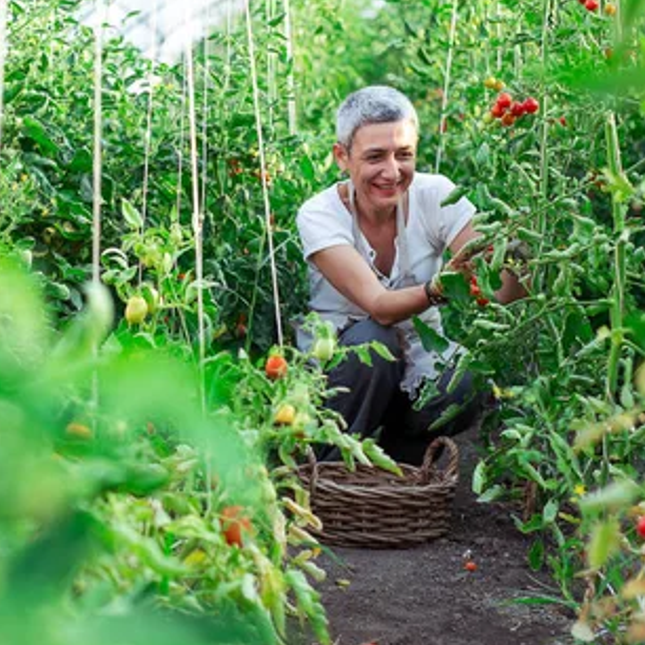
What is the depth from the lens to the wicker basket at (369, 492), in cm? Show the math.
Opposite edges: (310, 501), (459, 480)
True size across the view ≈ 27.8 cm
Apparent size = √((459 − 310)² + (501 − 480)²) = 150 px
Focal length ≈ 1350 px
Depth = focal length × true size / apparent size = 1350 × 27.8 / 150 = 250.2 cm
